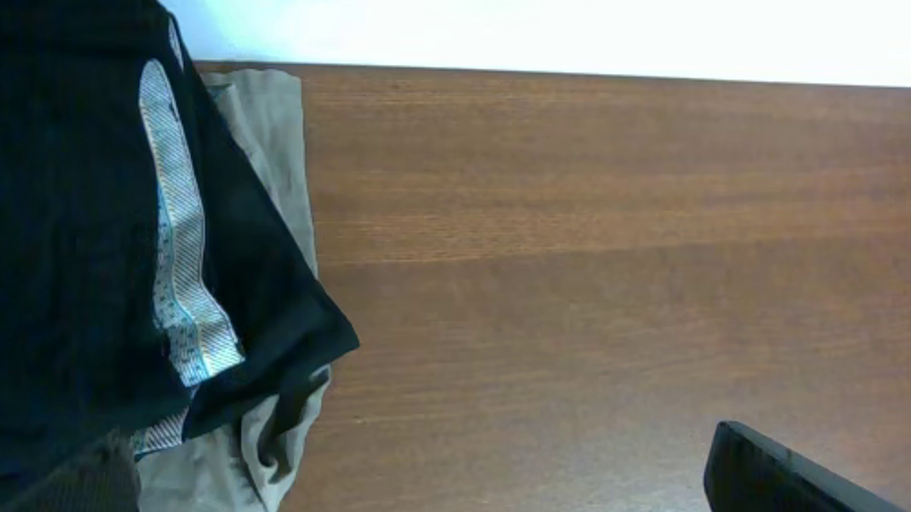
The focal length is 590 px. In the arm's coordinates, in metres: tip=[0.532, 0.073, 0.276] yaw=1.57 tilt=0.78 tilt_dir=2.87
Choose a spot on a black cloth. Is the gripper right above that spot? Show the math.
Black cloth: at (8, 362)
Spot straight below the gripper: (304, 430)
Error right in the image ≈ -0.143 m
Error up in the image ≈ 0.029 m
Image right, in the arm's axes = (cos(yaw), sin(yaw)) = (cos(1.57), sin(1.57)) = (0.001, 1.000)
Image up, in the arm's axes = (-sin(yaw), cos(yaw)) = (-1.000, 0.001)
Move = error right * image right + error up * image up = -0.143 * (0.001, 1.000) + 0.029 * (-1.000, 0.001) = (-0.029, -0.143) m
Goal = tip + move = (0.532, 0.073) + (-0.029, -0.143) = (0.503, -0.070) m
Distance to move = sqrt((-0.029)^2 + (-0.143)^2) = 0.146 m
Lined up (within 0.02 m)? 0.146 >= 0.02, so no
